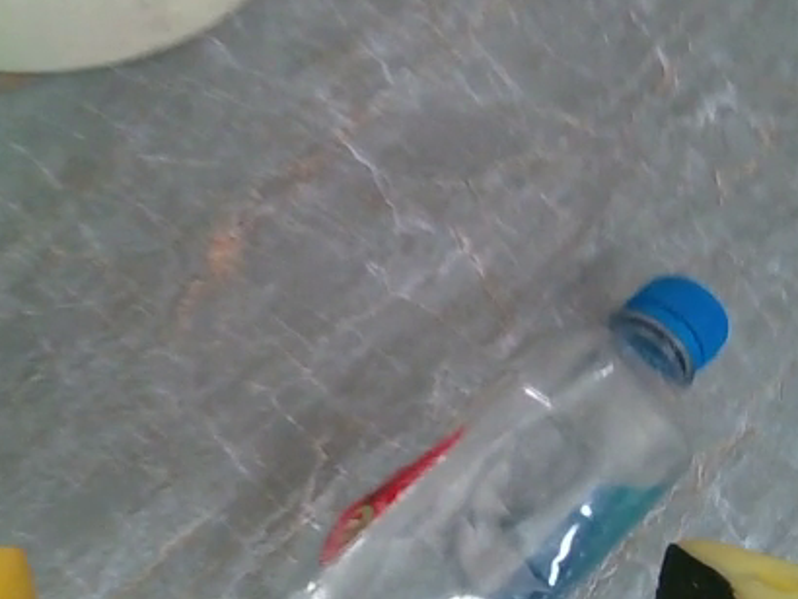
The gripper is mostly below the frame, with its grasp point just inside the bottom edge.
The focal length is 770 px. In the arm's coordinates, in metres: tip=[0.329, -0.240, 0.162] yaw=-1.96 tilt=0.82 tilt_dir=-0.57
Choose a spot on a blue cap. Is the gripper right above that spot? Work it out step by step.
Blue cap: at (680, 319)
Spot straight below the gripper: (257, 585)
Error right in the image ≈ 0.121 m
Error up in the image ≈ 0.073 m
Image right, in the arm's axes = (cos(yaw), sin(yaw)) = (cos(-1.96), sin(-1.96)) = (-0.379, -0.925)
Image up, in the arm's axes = (-sin(yaw), cos(yaw)) = (0.925, -0.379)
Move = error right · image right + error up · image up = 0.121 · (-0.379, -0.925) + 0.073 · (0.925, -0.379) = (0.022, -0.140) m
New position = tip + move = (0.329, -0.240) + (0.022, -0.140) = (0.351, -0.380) m
Distance to move = √(0.022² + (-0.140)²) = 0.142 m
Lined up (within 0.02 m)? 0.142 ≥ 0.02, so no
